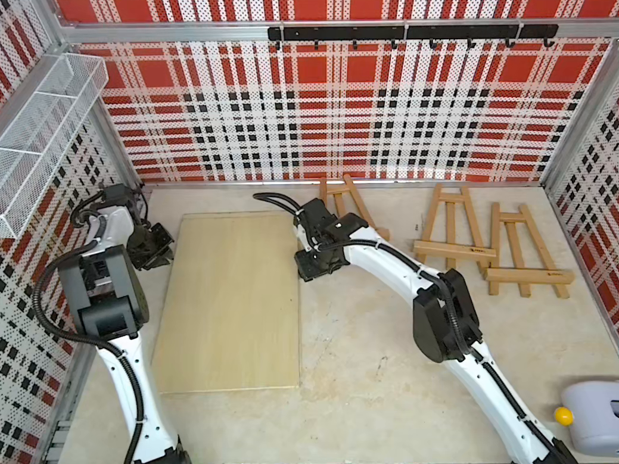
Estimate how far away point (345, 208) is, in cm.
117.0
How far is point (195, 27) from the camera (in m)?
0.925
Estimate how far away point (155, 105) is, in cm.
107.3
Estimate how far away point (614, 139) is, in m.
0.999
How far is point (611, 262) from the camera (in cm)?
101.9
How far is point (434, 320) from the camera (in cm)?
65.0
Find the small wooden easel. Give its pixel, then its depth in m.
(562, 279), 0.988 m
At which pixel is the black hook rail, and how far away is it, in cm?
(511, 34), 90.0 cm
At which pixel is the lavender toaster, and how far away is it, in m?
(612, 420), 0.744 m
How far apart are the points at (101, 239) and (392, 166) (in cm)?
83.4
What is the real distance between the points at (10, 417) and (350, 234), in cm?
69.0
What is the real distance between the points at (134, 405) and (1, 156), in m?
0.457
